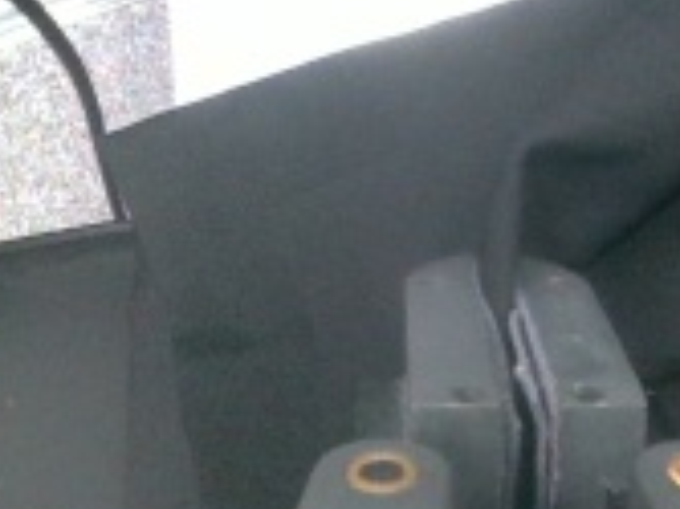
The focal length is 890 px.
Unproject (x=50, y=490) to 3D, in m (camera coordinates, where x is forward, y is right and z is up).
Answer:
(0.212, -0.067, -0.056)

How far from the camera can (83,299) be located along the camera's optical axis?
0.243 m

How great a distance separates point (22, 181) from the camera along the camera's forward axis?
46.18 inches

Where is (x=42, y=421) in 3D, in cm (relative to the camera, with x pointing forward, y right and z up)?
(22.3, -7.3, -4.1)

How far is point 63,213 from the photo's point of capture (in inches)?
44.53

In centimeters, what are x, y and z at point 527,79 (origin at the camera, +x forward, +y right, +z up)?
(16.1, 3.5, 3.2)

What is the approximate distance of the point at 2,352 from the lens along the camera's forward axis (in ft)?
0.781

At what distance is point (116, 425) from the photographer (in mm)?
217

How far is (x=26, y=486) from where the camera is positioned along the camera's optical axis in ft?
0.704

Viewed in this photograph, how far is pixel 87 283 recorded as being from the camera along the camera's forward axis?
24.6 centimetres

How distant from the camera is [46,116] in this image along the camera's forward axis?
47.81 inches

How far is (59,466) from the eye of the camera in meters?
0.215
